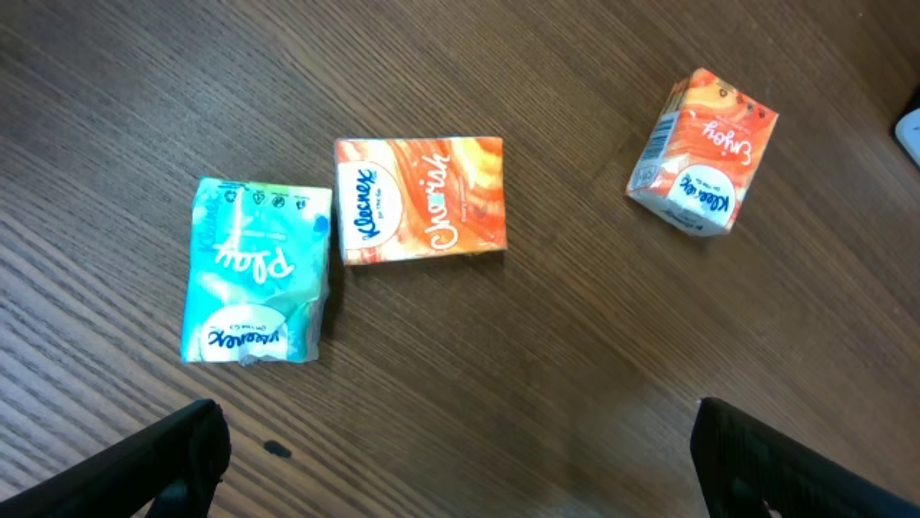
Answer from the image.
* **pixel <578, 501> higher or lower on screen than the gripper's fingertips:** Lower.
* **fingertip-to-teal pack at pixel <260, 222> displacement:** 0.074 m left, 0.008 m up, 0.091 m forward.
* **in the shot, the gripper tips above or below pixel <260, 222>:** Below.
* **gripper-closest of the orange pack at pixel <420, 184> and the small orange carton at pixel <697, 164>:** The orange pack.
